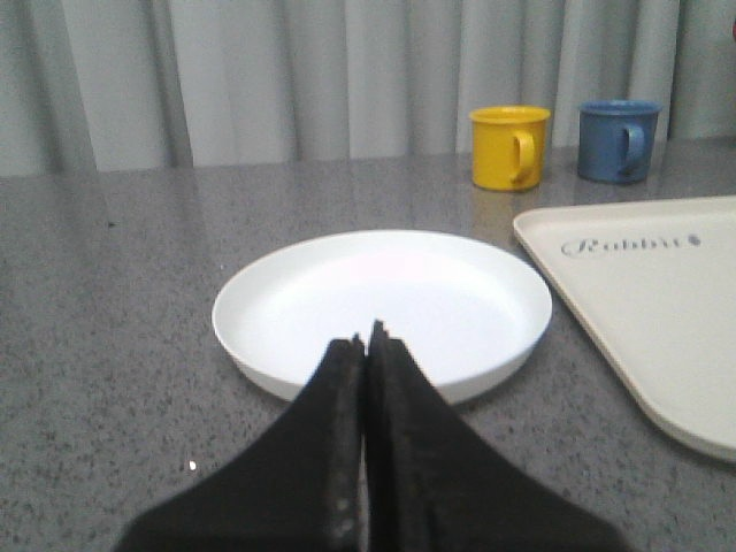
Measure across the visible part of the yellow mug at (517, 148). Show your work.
Physical span ≈ 6.7 cm
Edges: (473, 148), (543, 148)
Span in the image = 543 − 473 = 70 px
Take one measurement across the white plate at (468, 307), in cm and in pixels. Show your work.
Physical span ≈ 17.7 cm
Edges: (213, 313), (549, 317)
Span in the image = √((549 − 213)² + (317 − 313)²) = 336 px
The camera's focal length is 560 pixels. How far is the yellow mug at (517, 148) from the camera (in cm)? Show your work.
Distance from the camera = focal length × physical span ÷ span in the image = 560 × 6.7 ÷ 70 = 53.6 cm
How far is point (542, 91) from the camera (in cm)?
71.8
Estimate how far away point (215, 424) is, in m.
0.253
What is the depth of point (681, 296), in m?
0.334
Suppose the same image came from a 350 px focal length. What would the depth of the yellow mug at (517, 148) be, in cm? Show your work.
Distance from the camera = focal length × physical span ÷ span in the image = 350 × 6.7 ÷ 70 = 33.5 cm
